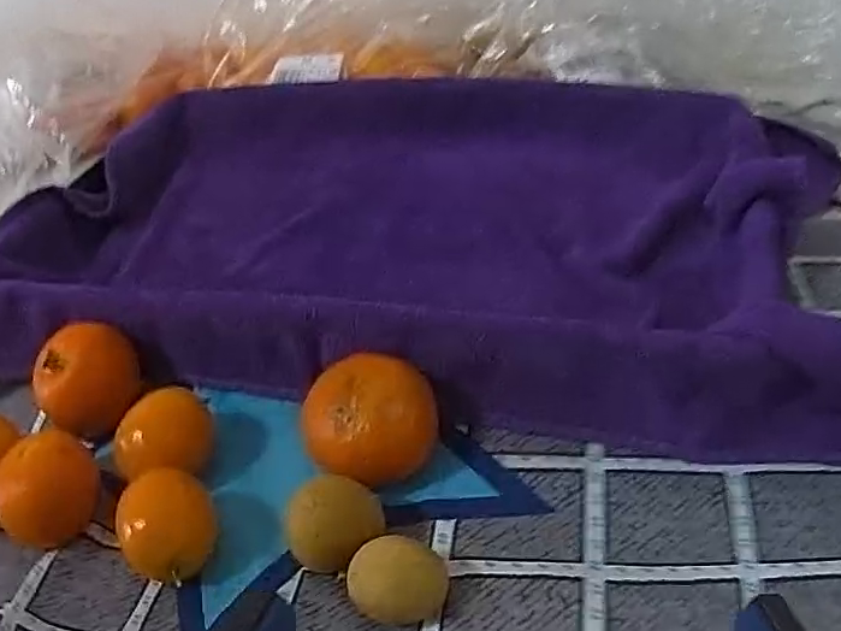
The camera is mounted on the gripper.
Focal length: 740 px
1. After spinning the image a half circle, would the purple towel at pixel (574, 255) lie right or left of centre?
Left
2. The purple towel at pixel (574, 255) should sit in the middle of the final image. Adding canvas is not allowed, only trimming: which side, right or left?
Left
